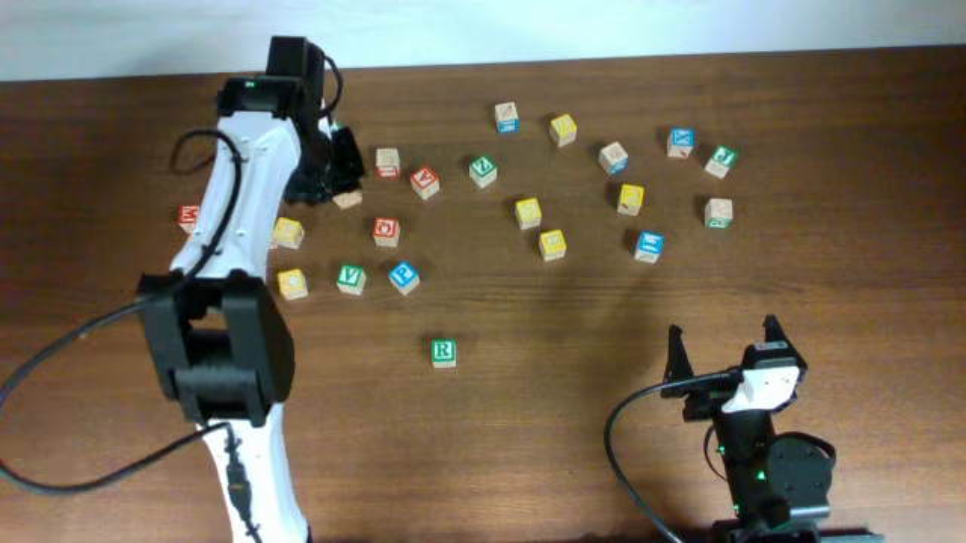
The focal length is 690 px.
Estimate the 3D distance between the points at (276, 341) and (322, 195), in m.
0.30
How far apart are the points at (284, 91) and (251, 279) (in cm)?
21.2
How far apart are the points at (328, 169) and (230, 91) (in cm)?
16.6
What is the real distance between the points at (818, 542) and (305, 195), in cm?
64.8
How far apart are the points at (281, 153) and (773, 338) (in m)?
0.54
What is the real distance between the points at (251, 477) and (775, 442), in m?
0.46
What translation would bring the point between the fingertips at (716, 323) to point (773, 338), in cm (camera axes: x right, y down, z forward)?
5.2, 1.4, -3.0
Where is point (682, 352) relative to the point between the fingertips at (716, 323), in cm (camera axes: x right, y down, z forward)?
-4.9, 2.7, -4.0
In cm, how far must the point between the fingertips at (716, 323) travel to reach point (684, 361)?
7.9
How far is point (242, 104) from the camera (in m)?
0.63
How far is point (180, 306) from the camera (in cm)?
55.8
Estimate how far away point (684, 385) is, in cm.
70.7
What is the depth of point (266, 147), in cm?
60.0
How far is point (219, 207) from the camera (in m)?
0.56
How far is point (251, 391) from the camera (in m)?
0.55
